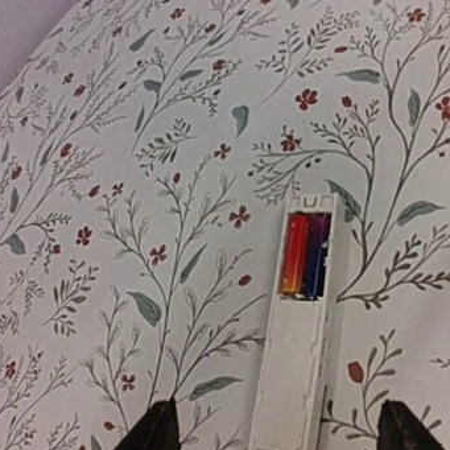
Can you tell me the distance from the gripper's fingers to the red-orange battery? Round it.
Approx. 0.15 metres

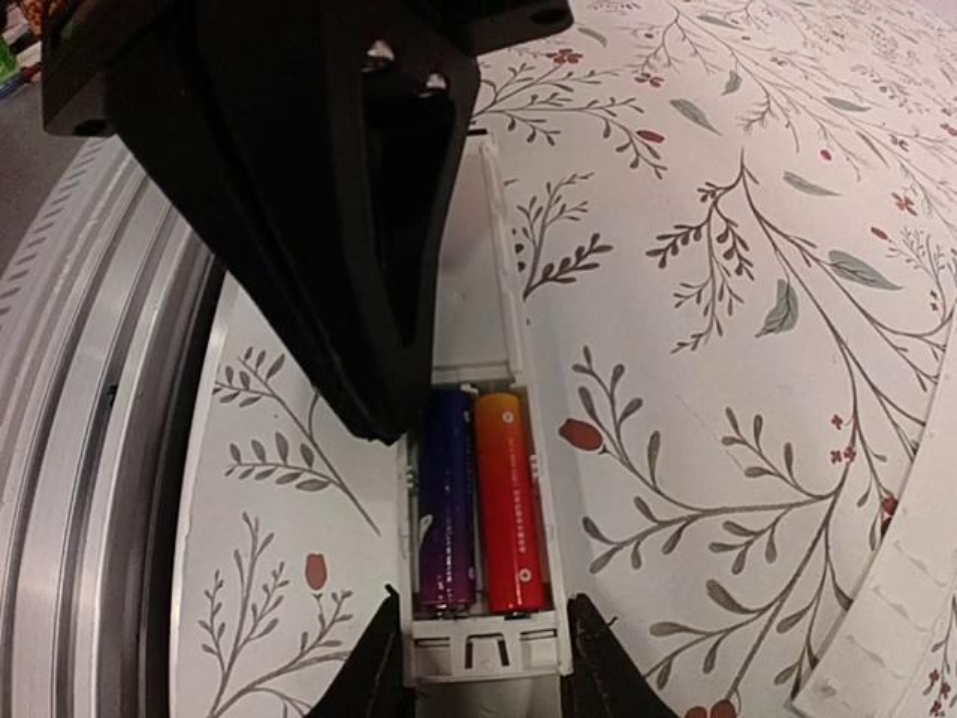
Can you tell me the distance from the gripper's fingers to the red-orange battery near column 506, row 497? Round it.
Approx. 0.03 metres

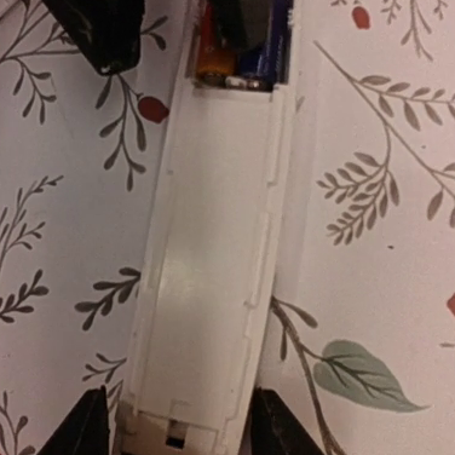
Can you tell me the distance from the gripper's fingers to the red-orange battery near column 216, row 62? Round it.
Approx. 0.08 metres

